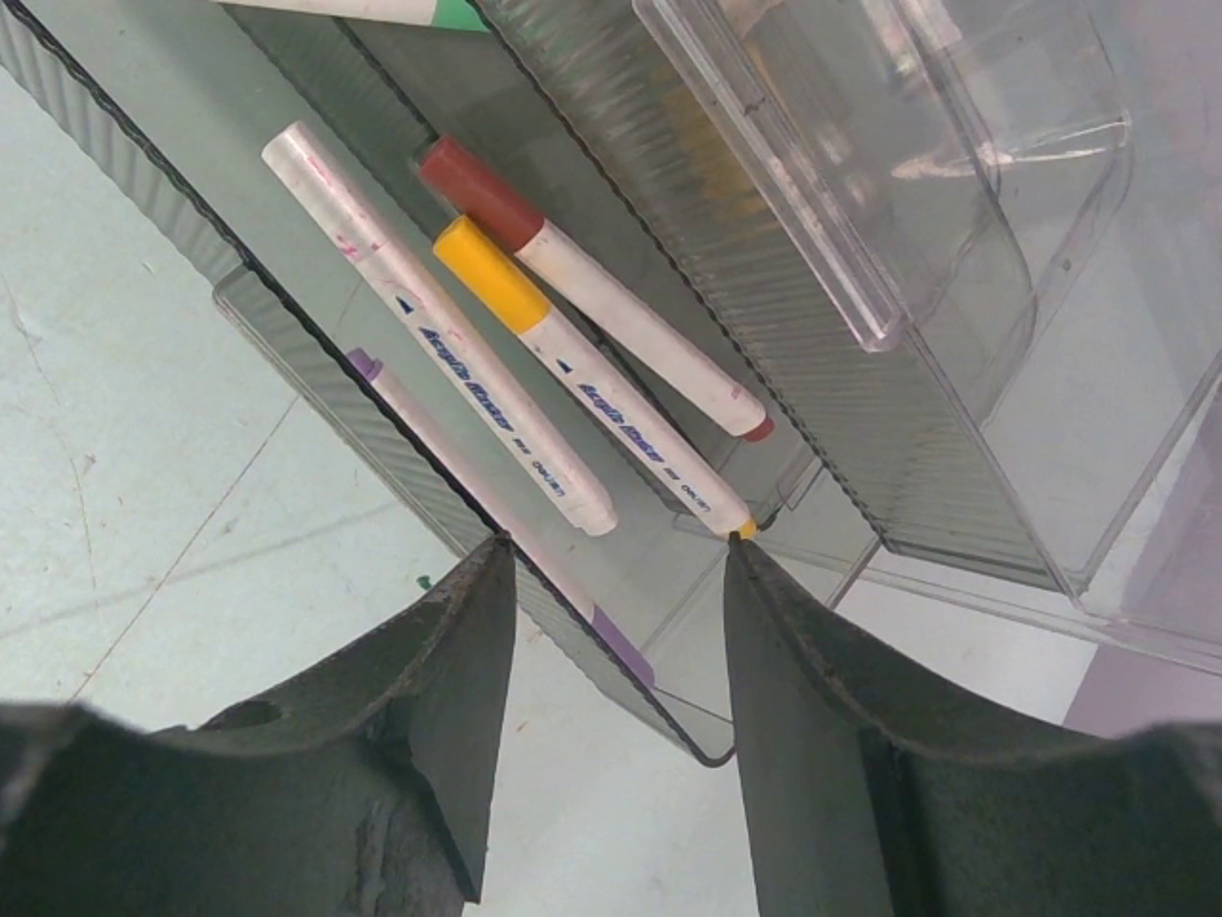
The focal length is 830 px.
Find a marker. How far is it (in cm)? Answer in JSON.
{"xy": [522, 230], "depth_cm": 20.1}
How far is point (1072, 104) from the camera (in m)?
0.253
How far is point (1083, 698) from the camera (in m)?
0.484
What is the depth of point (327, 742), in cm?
6.1
